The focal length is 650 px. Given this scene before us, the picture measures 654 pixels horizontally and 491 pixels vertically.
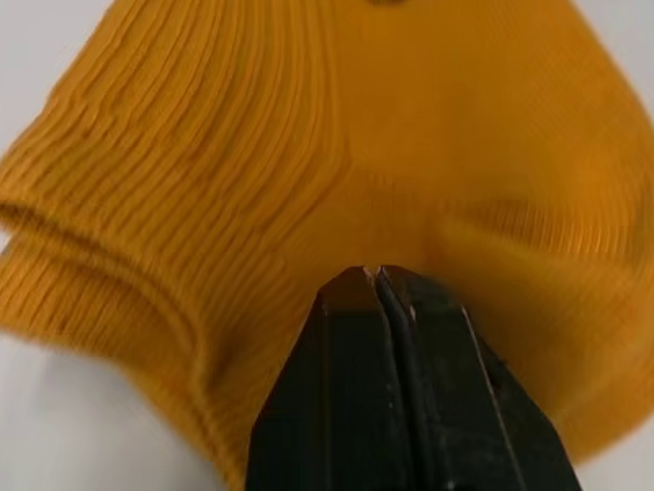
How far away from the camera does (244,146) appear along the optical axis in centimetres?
9.9

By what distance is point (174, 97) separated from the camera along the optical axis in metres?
0.097

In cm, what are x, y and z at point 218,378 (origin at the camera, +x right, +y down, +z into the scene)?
(-1.5, 1.8, 8.8)

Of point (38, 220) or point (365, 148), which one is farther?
point (365, 148)

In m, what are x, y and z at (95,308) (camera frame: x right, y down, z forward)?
(-0.029, 0.008, 0.082)

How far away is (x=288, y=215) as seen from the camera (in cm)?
9.8

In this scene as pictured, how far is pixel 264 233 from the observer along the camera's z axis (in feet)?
0.313

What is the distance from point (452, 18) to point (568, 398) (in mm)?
71

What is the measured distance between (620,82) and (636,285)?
44mm

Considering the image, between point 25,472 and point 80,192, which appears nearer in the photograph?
point 80,192

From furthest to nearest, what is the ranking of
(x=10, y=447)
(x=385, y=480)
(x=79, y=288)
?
(x=10, y=447) > (x=79, y=288) > (x=385, y=480)

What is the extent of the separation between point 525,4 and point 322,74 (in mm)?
41

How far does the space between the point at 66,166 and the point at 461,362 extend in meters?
0.052

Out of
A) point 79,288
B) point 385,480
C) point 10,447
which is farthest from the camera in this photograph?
point 10,447

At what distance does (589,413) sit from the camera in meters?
0.087

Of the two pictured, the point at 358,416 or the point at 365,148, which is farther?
the point at 365,148

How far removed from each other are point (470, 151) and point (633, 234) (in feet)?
0.095

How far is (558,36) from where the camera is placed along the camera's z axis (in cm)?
11.5

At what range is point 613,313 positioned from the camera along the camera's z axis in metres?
0.082

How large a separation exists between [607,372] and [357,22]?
0.239ft

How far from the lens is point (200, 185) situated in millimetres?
92

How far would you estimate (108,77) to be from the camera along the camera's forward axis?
93mm

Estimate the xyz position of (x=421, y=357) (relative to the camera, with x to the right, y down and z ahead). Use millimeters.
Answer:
(10, 12, 69)
